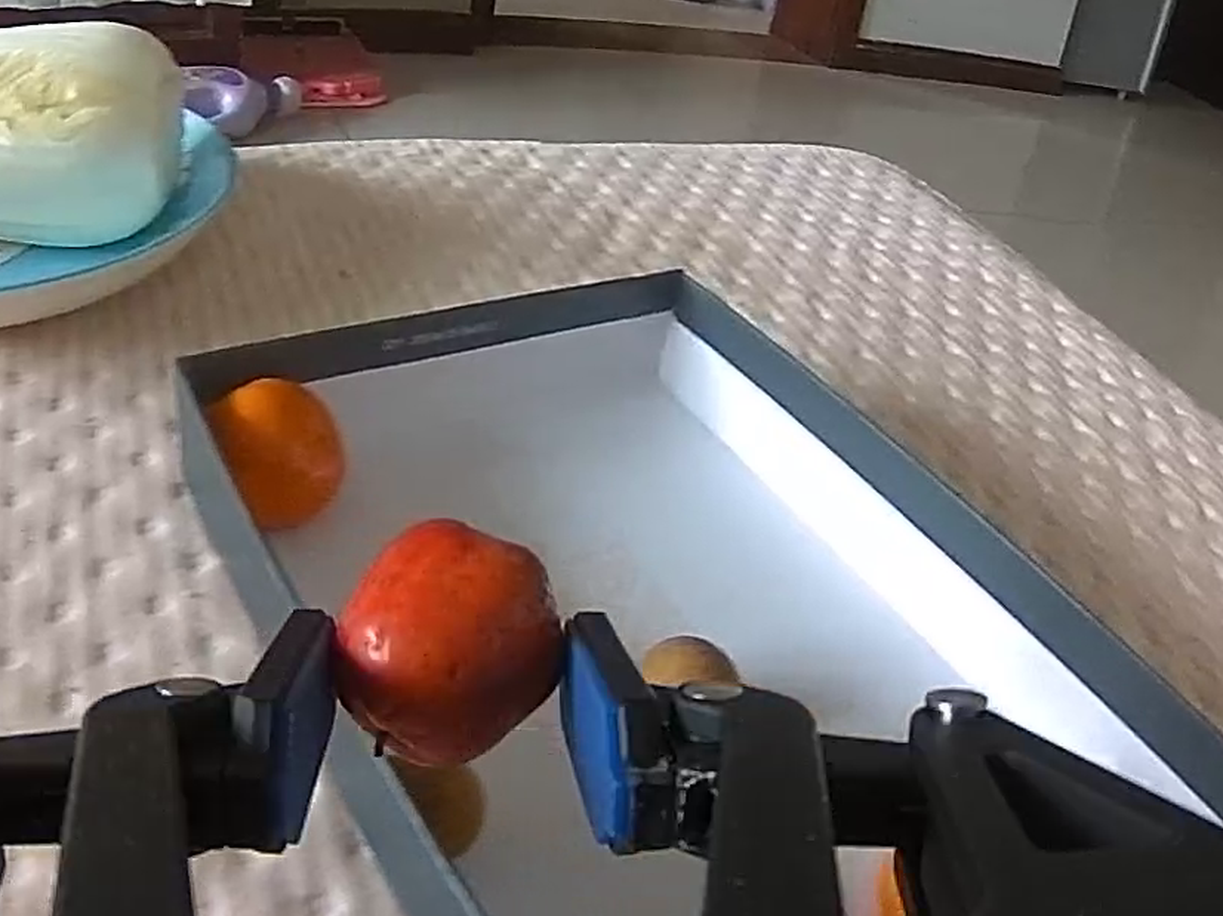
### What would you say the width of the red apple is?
about 2.9 centimetres

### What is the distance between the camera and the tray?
about 25.6 centimetres

